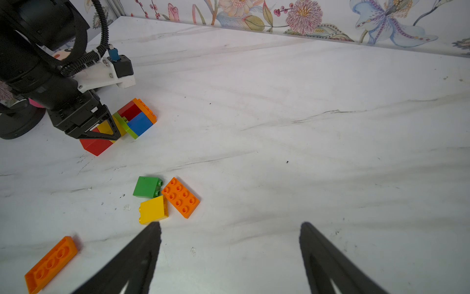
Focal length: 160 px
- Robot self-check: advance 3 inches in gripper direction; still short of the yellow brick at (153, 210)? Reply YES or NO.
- YES
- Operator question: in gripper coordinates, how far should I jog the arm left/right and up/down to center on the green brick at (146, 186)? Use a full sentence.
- The in-plane displacement from the gripper axis to the green brick at (146, 186) amounts to 5.7 inches left and 4.2 inches down.
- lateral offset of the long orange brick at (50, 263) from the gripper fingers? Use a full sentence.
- Compared with the fingertips, the long orange brick at (50, 263) sits off to the side by 10.9 inches left.
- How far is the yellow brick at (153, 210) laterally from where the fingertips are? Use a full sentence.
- Centering the tool tip on the yellow brick at (153, 210) calls for a sideways translation of 4.9 inches left.
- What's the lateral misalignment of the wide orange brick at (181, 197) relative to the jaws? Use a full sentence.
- Lining my fingers up with the wide orange brick at (181, 197) takes a sideways move of 3.2 inches left.
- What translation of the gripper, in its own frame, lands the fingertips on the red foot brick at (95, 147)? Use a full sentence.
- In the gripper frame, the offset from the fingertips to the red foot brick at (95, 147) is 10.8 inches left, 2.8 inches down and 9.0 inches forward.
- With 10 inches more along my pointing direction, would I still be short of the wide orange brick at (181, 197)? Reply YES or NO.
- NO
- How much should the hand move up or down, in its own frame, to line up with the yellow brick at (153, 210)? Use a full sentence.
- The TCP, moving up or down in the end effector's frame to center on the yellow brick at (153, 210), needs to go 4.8 inches down.
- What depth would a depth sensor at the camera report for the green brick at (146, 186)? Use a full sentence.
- The green brick at (146, 186) is at a depth of 11.2 inches.
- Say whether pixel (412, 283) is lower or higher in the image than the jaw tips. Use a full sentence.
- Pixel (412, 283) is lower in the image.
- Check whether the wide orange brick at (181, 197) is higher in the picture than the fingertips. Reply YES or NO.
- YES.
